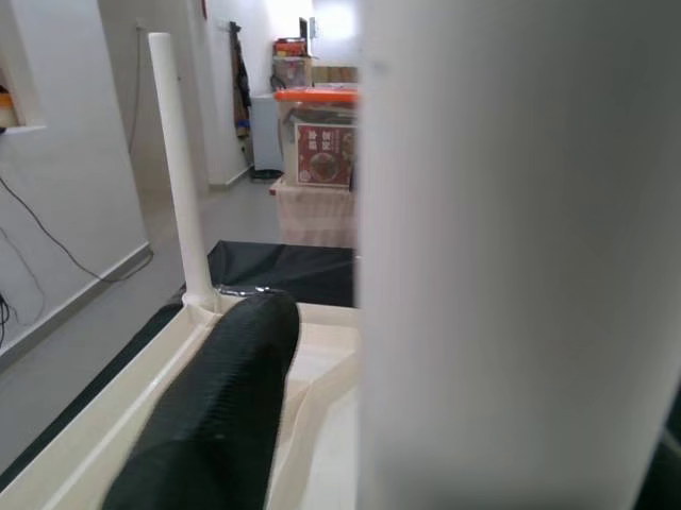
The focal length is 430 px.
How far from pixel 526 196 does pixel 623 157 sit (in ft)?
0.038

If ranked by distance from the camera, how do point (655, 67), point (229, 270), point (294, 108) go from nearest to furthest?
1. point (655, 67)
2. point (229, 270)
3. point (294, 108)

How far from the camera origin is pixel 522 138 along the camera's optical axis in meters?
0.050

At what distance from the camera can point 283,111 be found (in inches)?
49.79

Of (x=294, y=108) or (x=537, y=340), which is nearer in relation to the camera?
(x=537, y=340)

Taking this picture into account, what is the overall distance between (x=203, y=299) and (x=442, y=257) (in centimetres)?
58.5

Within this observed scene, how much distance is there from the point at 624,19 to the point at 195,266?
1.894ft

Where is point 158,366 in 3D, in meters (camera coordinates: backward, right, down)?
(-0.498, -0.209, 0.135)

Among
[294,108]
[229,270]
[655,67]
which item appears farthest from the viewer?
[294,108]

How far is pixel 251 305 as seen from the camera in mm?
92

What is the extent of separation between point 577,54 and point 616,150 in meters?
0.012

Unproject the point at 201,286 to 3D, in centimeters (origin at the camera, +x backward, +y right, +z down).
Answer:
(-59.3, -18.9, 5.1)

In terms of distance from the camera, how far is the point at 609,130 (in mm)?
49

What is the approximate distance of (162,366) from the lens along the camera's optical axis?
504mm

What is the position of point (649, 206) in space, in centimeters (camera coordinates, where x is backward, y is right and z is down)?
(-5.1, 3.7, -0.5)

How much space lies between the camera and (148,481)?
62 millimetres

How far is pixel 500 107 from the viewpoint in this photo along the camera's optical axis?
0.051 m

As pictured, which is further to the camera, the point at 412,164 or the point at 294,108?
the point at 294,108

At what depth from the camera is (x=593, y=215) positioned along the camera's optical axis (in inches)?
1.99

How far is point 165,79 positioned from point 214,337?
1.523ft

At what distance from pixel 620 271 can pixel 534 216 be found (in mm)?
12

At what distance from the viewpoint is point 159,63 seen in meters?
0.463

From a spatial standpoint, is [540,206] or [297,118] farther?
[297,118]
